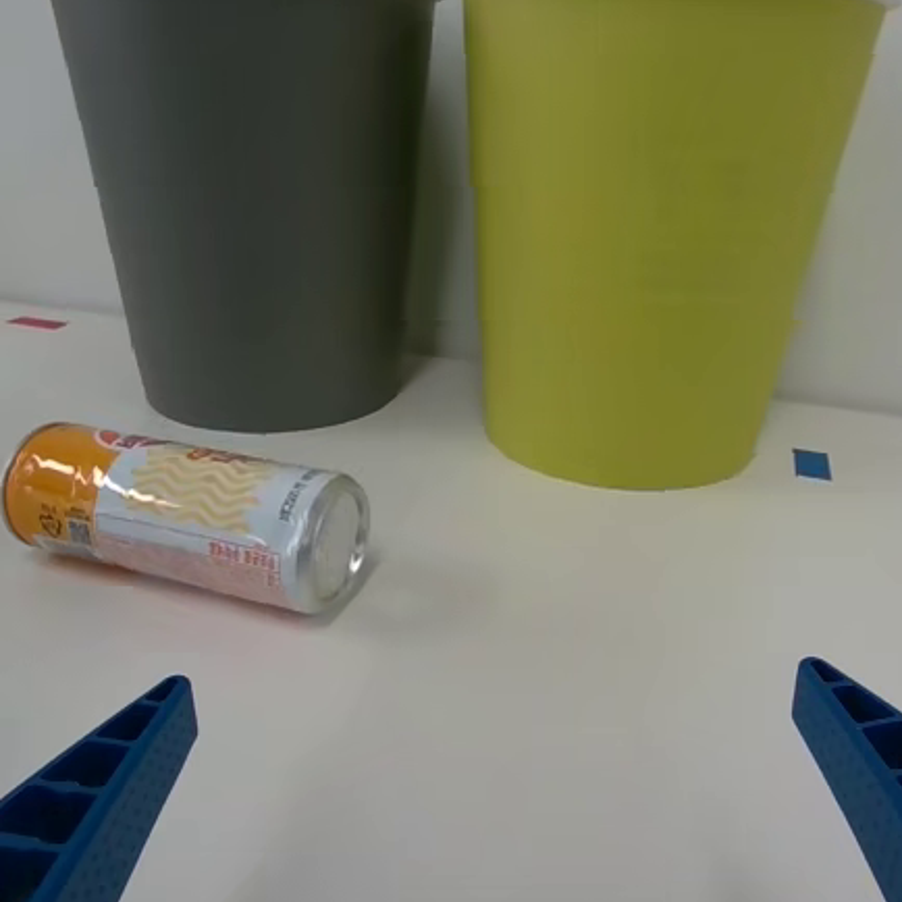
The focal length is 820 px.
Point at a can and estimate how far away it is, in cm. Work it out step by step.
Location: (233, 524)
Edges: (172, 578), (197, 448)
Size in the image = √((197 - 172)² + (578 - 448)²) = 132 px
Physical size ≈ 4.9 cm
Distance = focal length · physical size / size in the image = 820 · 4.9 / 132 = 30.4 cm
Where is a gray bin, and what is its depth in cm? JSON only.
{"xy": [254, 177], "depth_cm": 39.1}
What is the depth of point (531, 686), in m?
0.28
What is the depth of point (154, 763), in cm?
13.1
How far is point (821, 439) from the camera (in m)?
0.49
